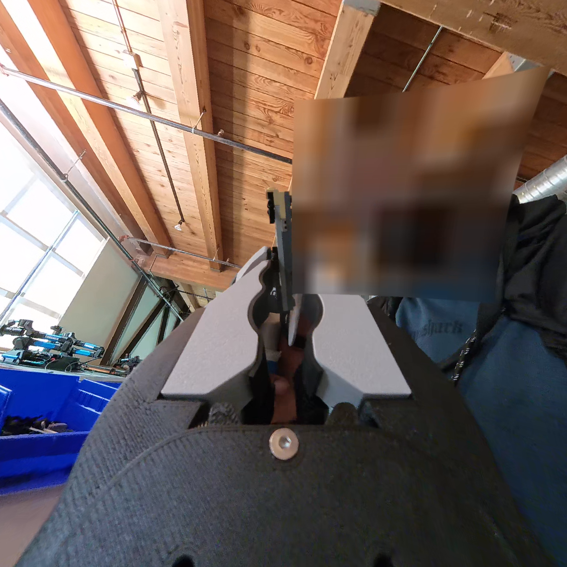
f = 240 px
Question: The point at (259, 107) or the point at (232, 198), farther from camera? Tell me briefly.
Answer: The point at (232, 198).

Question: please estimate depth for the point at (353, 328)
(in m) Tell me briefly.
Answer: 0.08 metres or so.

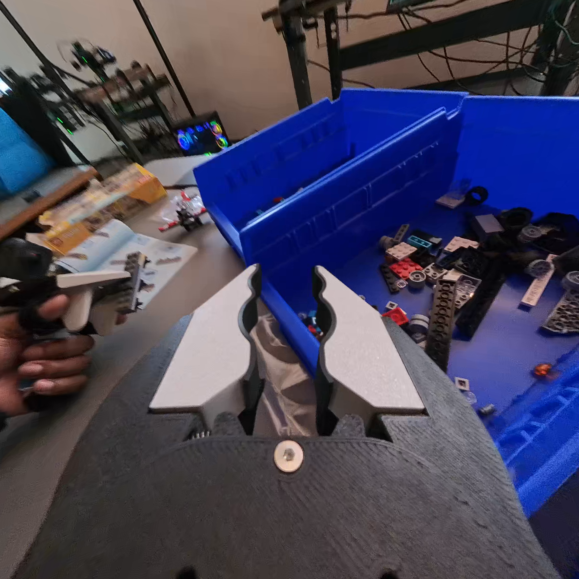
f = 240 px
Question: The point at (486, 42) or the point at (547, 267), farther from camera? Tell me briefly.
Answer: The point at (486, 42).

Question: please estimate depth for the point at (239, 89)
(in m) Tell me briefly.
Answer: 2.55 metres or so.

